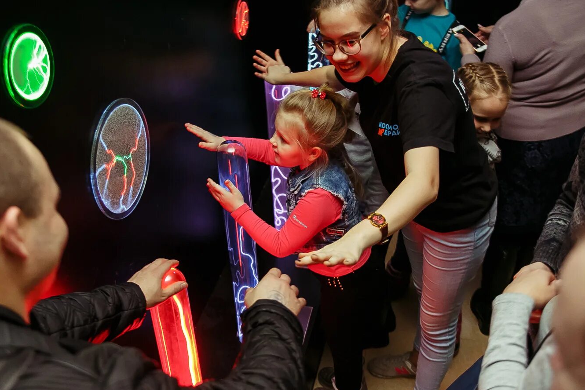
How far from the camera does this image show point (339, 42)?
172cm

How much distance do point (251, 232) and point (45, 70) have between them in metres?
0.88

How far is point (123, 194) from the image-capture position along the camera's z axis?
5.60ft

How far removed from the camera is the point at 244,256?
7.99ft

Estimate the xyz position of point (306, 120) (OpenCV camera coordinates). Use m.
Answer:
(0.05, -0.27, 1.94)

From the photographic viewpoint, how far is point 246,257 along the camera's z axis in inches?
96.5

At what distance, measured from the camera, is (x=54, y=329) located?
1.18 m

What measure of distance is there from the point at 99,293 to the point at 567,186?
4.69ft

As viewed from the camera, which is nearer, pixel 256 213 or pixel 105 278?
pixel 105 278

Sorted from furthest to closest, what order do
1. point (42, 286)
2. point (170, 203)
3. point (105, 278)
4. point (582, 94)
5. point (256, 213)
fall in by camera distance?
point (256, 213) → point (582, 94) → point (170, 203) → point (105, 278) → point (42, 286)

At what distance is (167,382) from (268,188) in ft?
8.80

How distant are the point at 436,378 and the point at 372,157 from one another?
98 cm

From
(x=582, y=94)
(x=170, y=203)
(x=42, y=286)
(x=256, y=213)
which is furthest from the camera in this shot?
(x=256, y=213)

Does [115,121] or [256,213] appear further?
[256,213]

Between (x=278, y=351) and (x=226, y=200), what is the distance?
3.12ft

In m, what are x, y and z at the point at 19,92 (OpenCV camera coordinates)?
(-0.61, -0.23, 1.17)

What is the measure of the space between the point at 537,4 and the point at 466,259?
1198mm

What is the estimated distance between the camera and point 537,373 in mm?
878

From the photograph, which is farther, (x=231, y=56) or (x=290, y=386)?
(x=231, y=56)

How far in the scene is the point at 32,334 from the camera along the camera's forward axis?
31.8 inches

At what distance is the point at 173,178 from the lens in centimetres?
214

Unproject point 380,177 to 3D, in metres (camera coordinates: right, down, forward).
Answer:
(0.39, -0.08, 2.42)

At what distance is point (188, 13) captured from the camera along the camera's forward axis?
2171 mm
